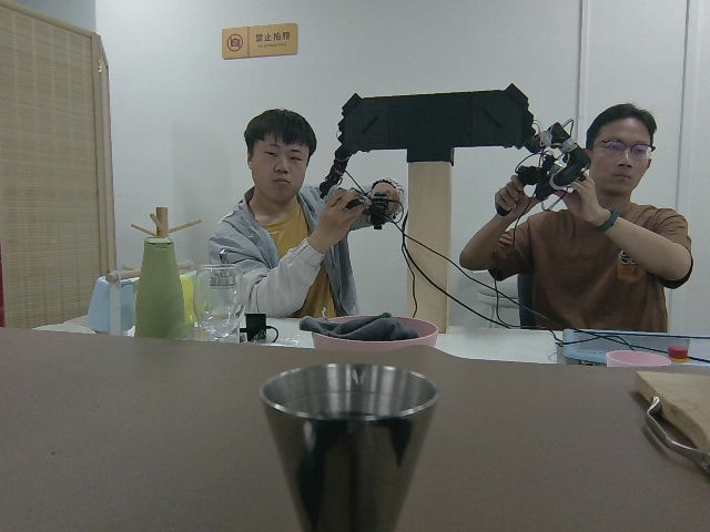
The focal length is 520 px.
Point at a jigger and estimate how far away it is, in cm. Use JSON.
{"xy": [348, 423], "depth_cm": 12.1}
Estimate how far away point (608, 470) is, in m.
0.329
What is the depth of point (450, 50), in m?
2.396
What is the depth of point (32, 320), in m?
1.699
